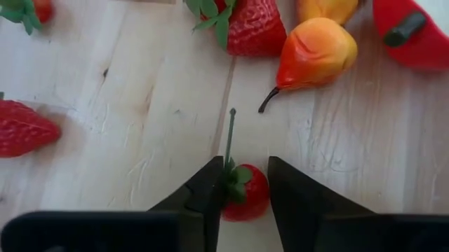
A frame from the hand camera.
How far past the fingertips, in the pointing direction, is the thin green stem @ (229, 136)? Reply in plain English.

Still 1.3 centimeters.

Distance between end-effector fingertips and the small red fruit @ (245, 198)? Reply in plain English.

Around 1.8 centimeters, I'd say.

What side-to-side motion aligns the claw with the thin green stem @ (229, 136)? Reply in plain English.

Estimate: 0.8 centimeters left.

